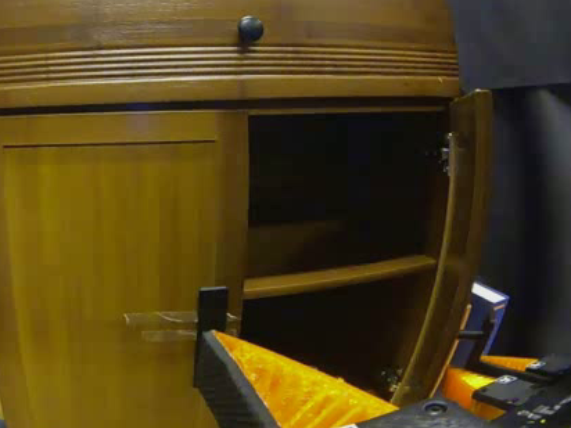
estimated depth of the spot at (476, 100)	455 mm
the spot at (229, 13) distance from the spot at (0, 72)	226 mm
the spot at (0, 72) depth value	308 mm
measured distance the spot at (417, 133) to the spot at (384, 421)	509 mm
